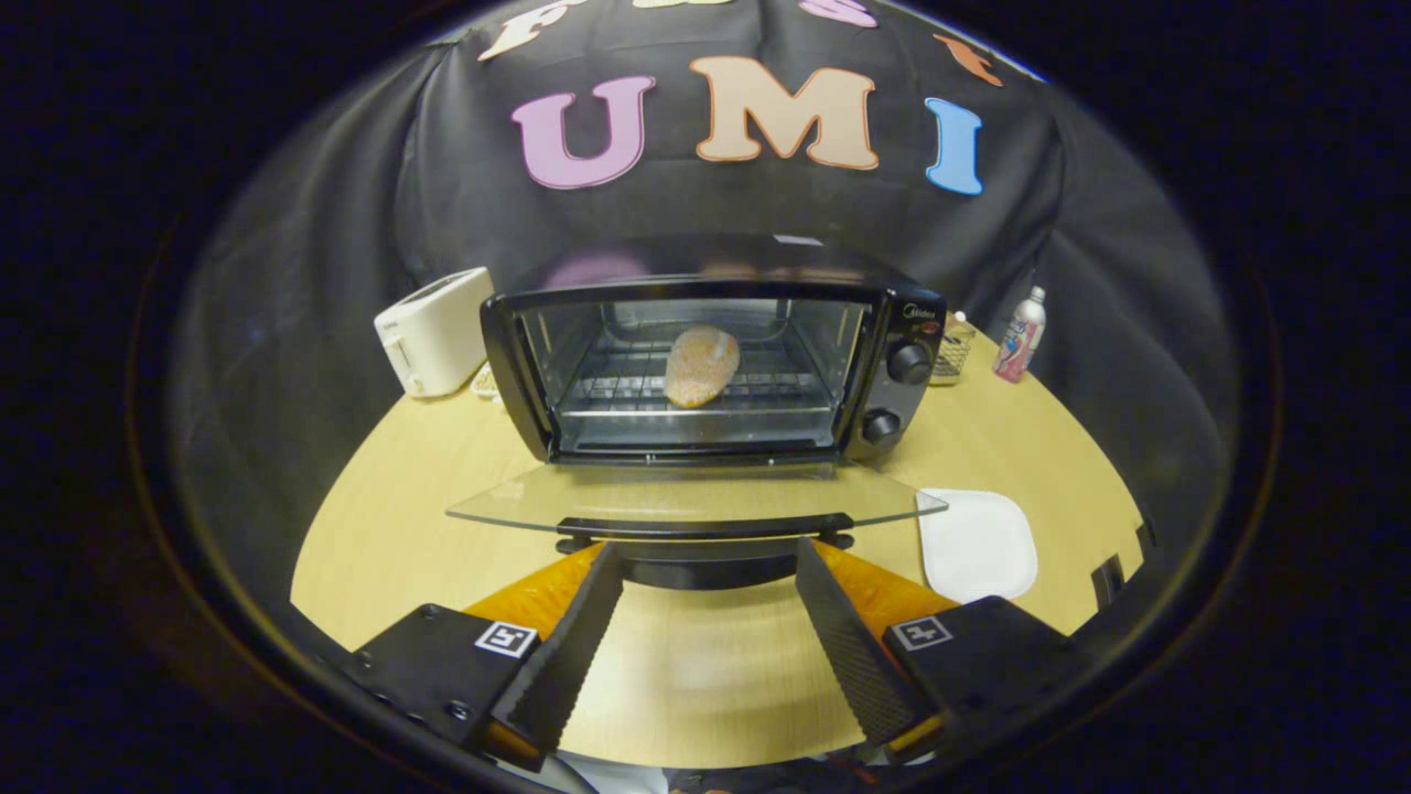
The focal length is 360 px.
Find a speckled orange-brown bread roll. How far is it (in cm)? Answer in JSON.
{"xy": [700, 364], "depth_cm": 26.9}
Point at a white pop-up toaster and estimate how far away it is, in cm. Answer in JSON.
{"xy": [435, 331], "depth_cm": 36.7}
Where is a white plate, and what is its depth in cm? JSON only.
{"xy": [976, 543], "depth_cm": 23.2}
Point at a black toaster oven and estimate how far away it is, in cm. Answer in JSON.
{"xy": [882, 364], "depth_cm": 24.0}
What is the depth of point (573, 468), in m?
0.31
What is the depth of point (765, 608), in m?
0.21
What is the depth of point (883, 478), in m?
0.32
